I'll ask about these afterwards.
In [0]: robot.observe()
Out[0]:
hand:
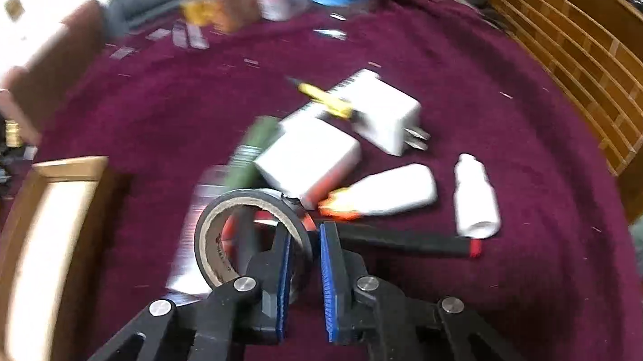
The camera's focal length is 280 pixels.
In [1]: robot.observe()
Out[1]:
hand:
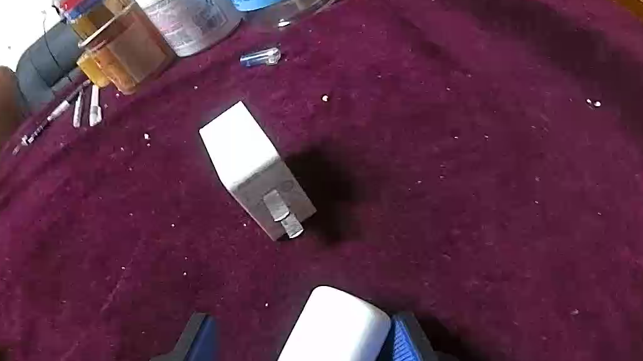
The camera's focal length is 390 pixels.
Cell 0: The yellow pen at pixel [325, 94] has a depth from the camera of 24.0 cm.
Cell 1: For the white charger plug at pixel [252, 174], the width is 2.3 cm.
